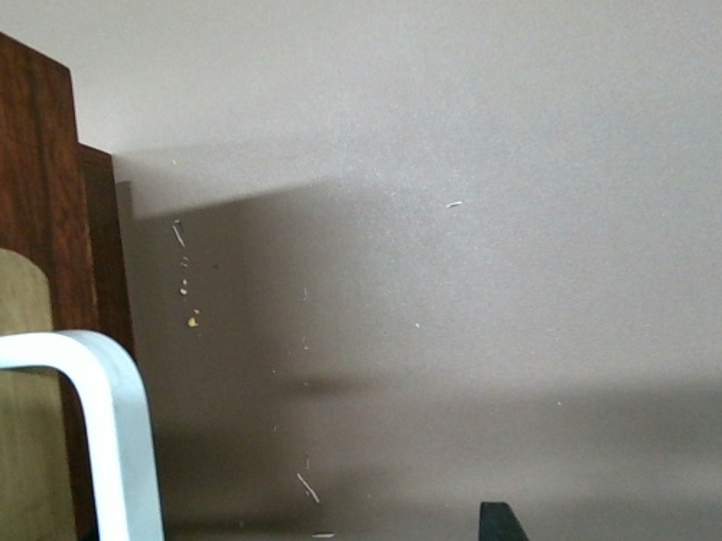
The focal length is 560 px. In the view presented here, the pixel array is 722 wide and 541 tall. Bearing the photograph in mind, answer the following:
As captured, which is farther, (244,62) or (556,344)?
(244,62)

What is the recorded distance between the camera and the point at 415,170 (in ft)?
0.83

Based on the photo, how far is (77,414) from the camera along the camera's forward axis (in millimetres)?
157

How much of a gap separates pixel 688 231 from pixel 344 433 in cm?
17.0

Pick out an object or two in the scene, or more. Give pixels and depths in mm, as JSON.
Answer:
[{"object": "handle bar", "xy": [117, 484], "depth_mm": 118}]

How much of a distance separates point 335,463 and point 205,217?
138 mm

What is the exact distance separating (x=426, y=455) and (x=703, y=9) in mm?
214

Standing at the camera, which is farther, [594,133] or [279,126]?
[279,126]

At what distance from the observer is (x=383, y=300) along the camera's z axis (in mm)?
258

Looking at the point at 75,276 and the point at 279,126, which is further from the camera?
the point at 279,126

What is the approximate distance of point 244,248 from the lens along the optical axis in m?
0.28

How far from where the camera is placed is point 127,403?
0.12m

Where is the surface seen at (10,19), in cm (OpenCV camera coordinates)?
(-19.7, -14.1, 31.8)

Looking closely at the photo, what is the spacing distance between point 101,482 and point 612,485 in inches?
7.93

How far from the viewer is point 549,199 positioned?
0.24 m

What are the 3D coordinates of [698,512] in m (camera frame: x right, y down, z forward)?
(0.136, 0.098, 0.221)

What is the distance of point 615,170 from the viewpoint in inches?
9.14

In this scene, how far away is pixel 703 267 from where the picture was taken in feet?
0.73
